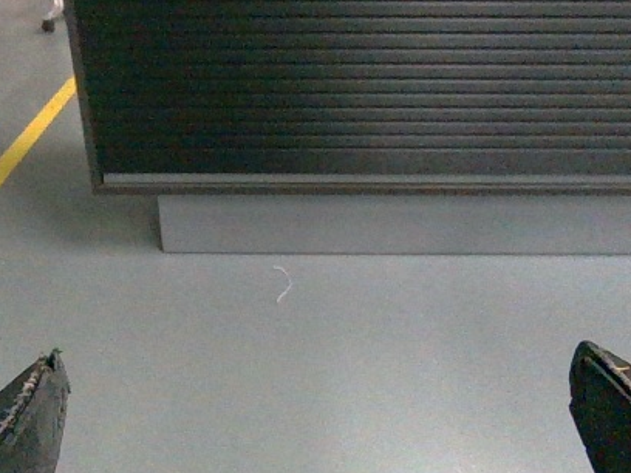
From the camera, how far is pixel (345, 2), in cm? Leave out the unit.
84.7
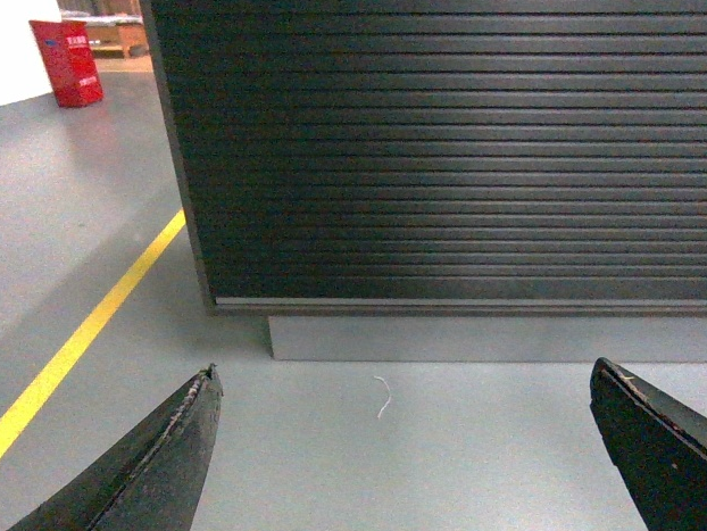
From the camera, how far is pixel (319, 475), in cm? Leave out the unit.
68.6
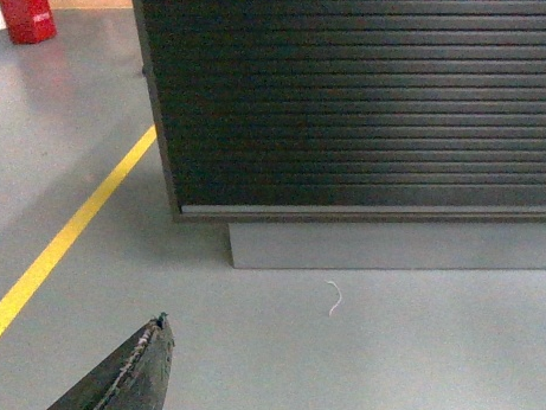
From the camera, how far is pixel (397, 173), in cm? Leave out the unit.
83.2
